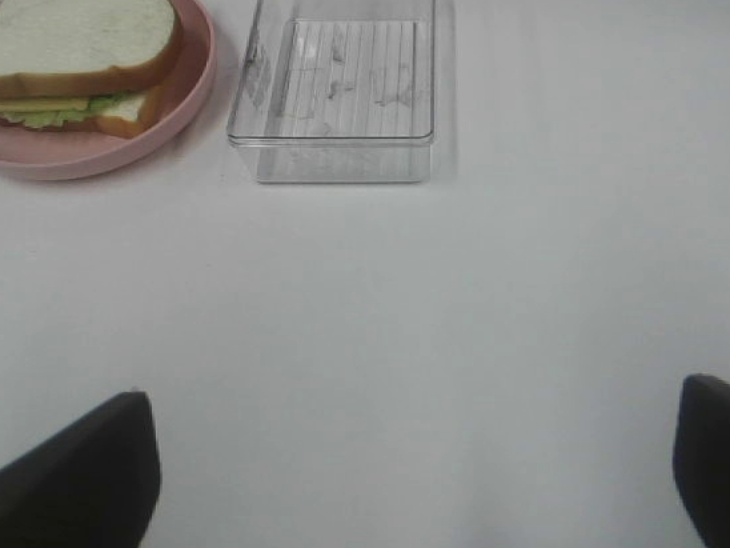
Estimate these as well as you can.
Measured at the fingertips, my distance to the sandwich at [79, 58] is 0.443 m.
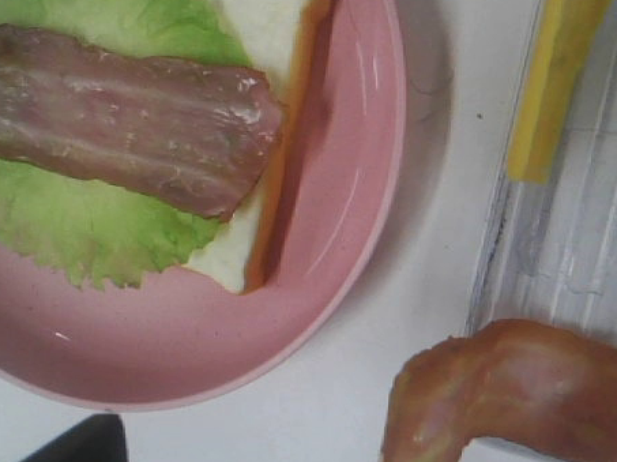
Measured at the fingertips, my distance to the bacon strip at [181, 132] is 0.144 m.
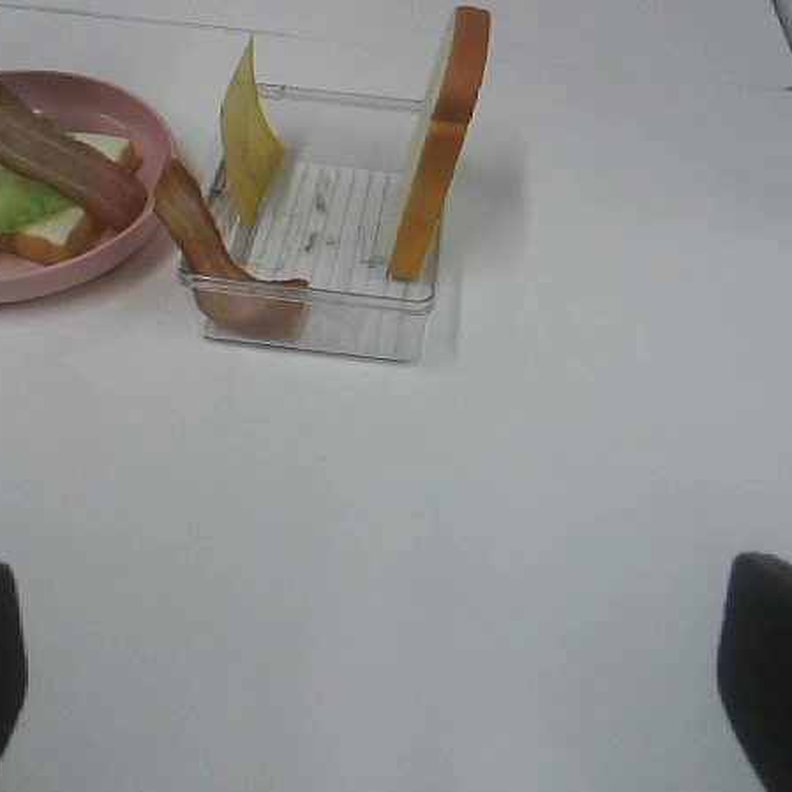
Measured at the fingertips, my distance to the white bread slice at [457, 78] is 0.352 m.
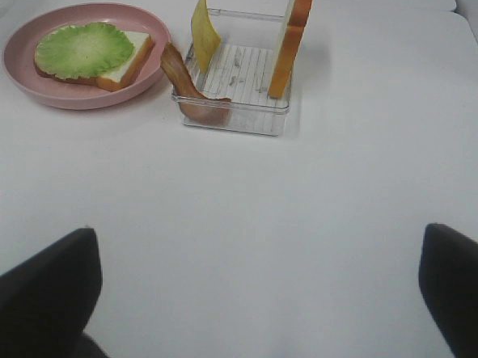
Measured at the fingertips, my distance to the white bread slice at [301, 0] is 0.355 m.
